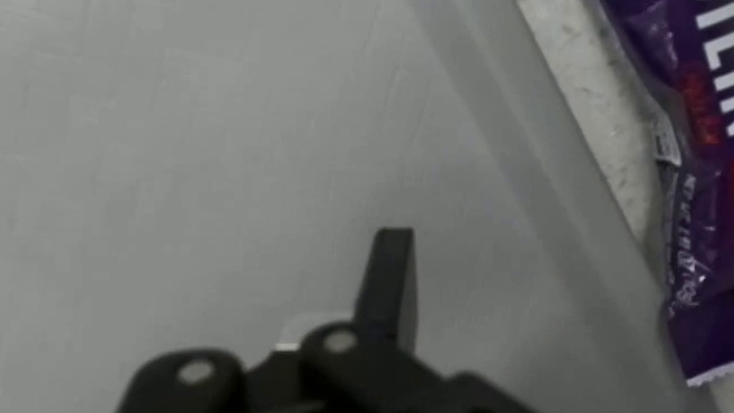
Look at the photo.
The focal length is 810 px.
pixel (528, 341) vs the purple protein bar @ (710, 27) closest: The purple protein bar @ (710, 27).
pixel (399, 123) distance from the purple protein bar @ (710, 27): 0.073 metres.
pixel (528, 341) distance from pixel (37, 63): 0.136 metres.
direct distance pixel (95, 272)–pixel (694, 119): 0.141 metres.
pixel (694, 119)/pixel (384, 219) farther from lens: Pixel (384, 219).
